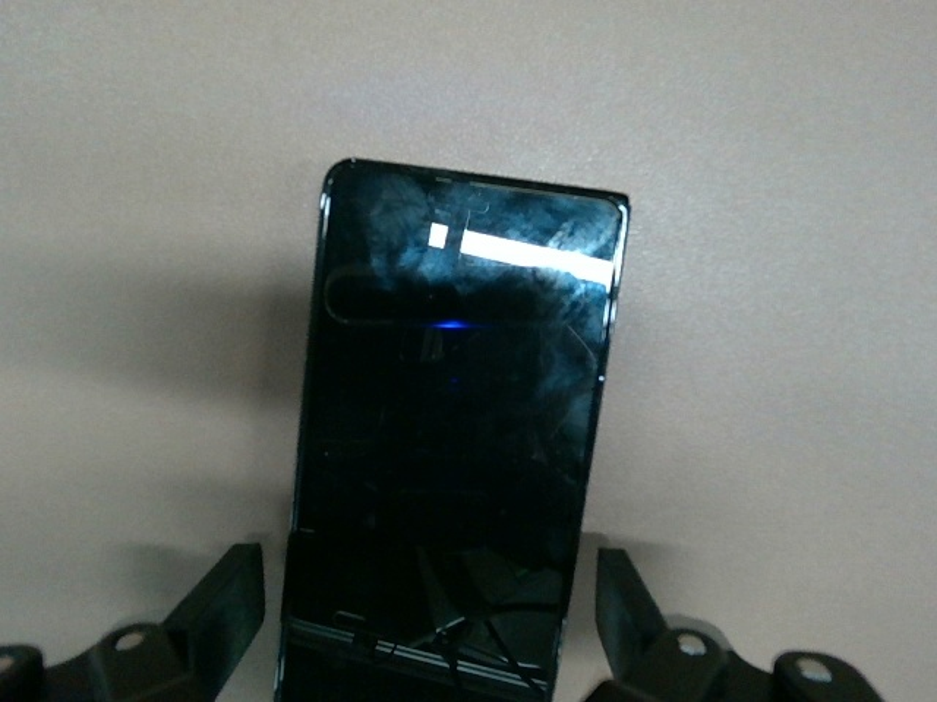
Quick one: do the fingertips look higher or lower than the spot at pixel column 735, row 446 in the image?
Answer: Lower
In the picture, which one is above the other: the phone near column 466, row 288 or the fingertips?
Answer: The phone near column 466, row 288
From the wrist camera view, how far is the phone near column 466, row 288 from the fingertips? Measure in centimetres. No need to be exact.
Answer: Roughly 8 centimeters
